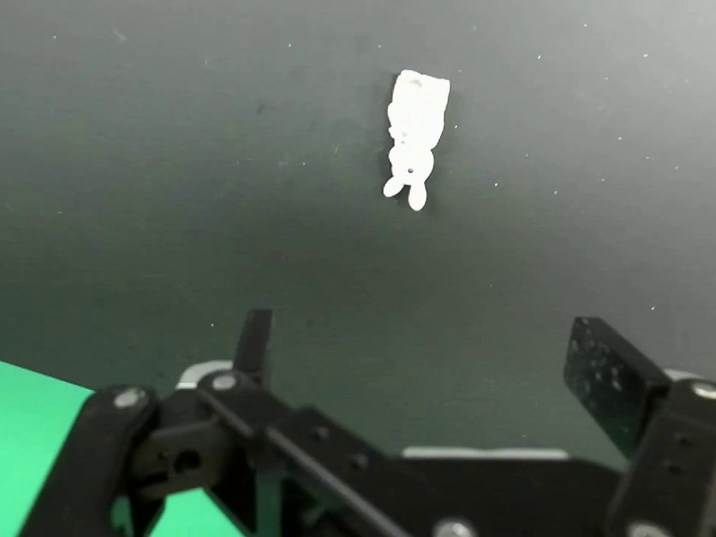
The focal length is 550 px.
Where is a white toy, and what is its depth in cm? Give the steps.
Position in the image: (418, 122)
Edges: (397, 193), (426, 74)
Size in pixels = sqrt((426 - 397)**2 + (193 - 74)**2) = 122 px
Actual size ~ 9.1 cm
Depth = focal length * actual size / size in pixels = 550 * 9.1 / 122 = 41.0 cm
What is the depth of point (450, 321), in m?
0.491
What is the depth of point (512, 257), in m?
0.457
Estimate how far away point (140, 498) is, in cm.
11.0
